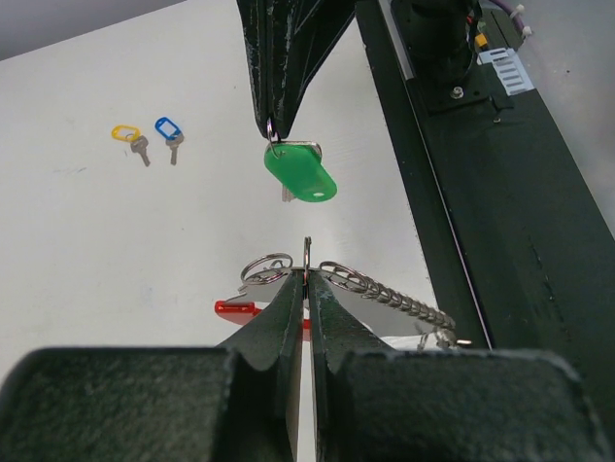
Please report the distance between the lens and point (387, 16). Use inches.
20.4 inches
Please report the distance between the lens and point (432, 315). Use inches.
9.6 inches
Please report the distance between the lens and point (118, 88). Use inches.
22.7 inches
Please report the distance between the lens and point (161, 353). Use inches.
1.4 inches
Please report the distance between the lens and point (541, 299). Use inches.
13.2 inches
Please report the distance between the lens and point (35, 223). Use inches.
19.8 inches
